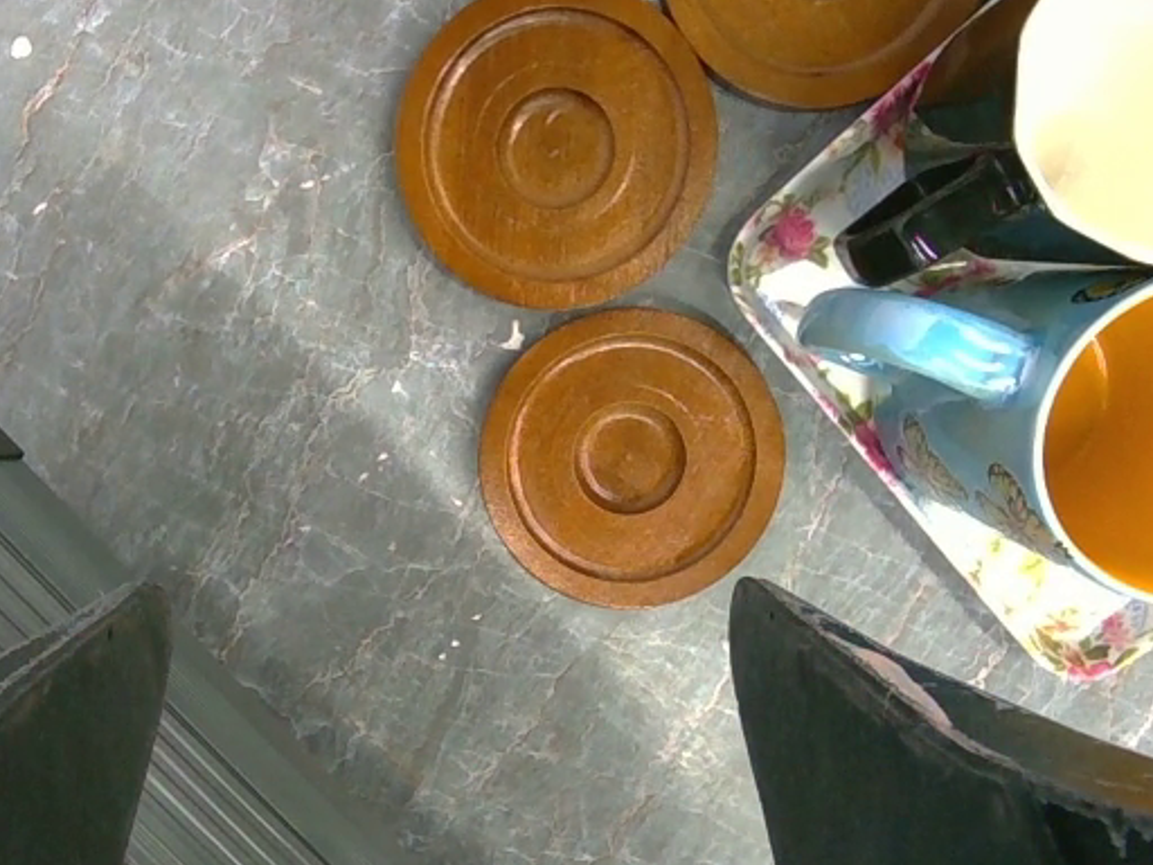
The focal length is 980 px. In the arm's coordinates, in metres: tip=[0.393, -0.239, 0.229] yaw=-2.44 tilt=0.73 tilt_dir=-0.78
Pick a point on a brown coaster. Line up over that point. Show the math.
Brown coaster: pixel (629, 431)
Going straight down, the gripper lands at: (494, 444)
Error right in the image ~ 0.048 m
Error up in the image ~ 0.004 m
Image right, in the arm's axes = (cos(yaw), sin(yaw)) = (cos(-2.44), sin(-2.44)) = (-0.764, -0.645)
Image up, in the arm's axes = (-sin(yaw), cos(yaw)) = (0.645, -0.764)
Move = error right * image right + error up * image up = 0.048 * (-0.764, -0.645) + 0.004 * (0.645, -0.764) = (-0.034, -0.034) m
Target = tip + move = (0.393, -0.239) + (-0.034, -0.034) = (0.359, -0.273) m
Distance to move = sqrt((-0.034)**2 + (-0.034)**2) = 0.048 m
Lined up before the move (within 0.02 m)? 0.048 >= 0.02, so no
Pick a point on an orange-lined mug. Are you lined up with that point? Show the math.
Orange-lined mug: pixel (1140, 413)
Going straight down, the gripper lands at: (494, 444)
Error right in the image ~ 0.208 m
Error up in the image ~ 0.014 m
Image right, in the arm's axes = (cos(yaw), sin(yaw)) = (cos(-2.44), sin(-2.44)) = (-0.764, -0.645)
Image up, in the arm's axes = (-sin(yaw), cos(yaw)) = (0.645, -0.764)
Move = error right * image right + error up * image up = 0.208 * (-0.764, -0.645) + 0.014 * (0.645, -0.764) = (-0.150, -0.145) m
Target = tip + move = (0.393, -0.239) + (-0.150, -0.145) = (0.243, -0.384) m
Distance to move = sqrt((-0.150)**2 + (-0.145)**2) = 0.209 m
Lined up (within 0.02 m)? 0.209 >= 0.02, so no
